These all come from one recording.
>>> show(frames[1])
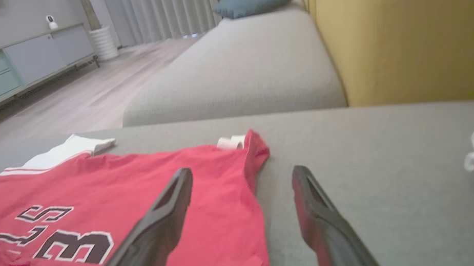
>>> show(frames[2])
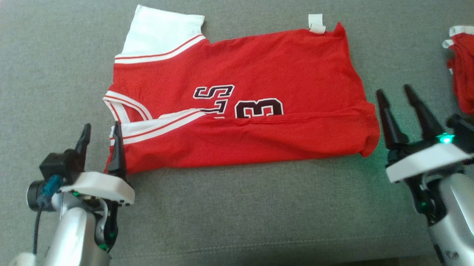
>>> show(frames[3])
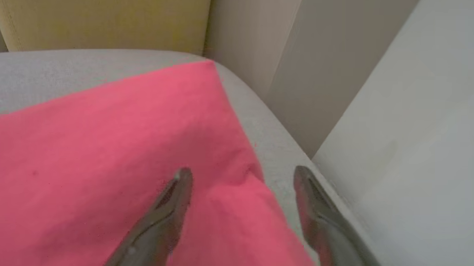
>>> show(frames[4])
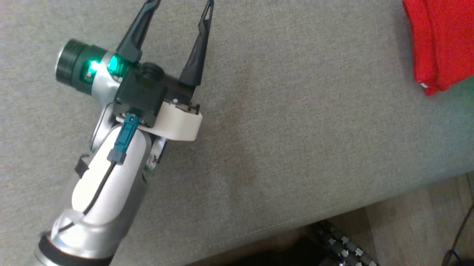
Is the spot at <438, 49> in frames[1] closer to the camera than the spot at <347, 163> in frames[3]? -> yes
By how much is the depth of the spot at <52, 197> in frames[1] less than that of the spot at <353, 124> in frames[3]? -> 246 mm
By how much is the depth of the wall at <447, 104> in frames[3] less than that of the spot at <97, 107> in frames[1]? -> 1408 mm
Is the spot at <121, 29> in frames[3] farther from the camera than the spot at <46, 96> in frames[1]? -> no
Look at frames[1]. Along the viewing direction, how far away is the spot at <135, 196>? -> about 261 mm
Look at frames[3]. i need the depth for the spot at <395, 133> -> about 463 mm
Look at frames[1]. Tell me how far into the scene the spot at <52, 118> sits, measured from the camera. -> about 1785 mm
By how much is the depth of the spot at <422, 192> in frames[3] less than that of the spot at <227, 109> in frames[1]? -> 151 mm
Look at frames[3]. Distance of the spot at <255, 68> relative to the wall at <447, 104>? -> about 304 mm
